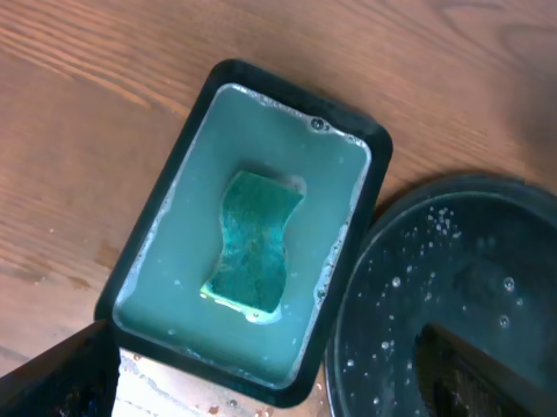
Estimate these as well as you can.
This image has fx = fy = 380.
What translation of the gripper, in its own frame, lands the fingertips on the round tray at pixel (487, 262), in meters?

The TCP reaches the round tray at pixel (487, 262) after a tool-frame translation of 0.234 meters right, 0.153 meters down and 0.262 meters forward.

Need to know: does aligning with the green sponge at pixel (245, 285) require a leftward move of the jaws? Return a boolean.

True

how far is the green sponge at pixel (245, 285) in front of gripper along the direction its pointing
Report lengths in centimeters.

Something like 19.4 centimeters.

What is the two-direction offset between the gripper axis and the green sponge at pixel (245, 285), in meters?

To line the gripper up with the green sponge at pixel (245, 285) in its own frame, it should move 0.019 meters left and 0.131 meters down.

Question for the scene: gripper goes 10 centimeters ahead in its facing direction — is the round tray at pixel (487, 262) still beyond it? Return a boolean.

True

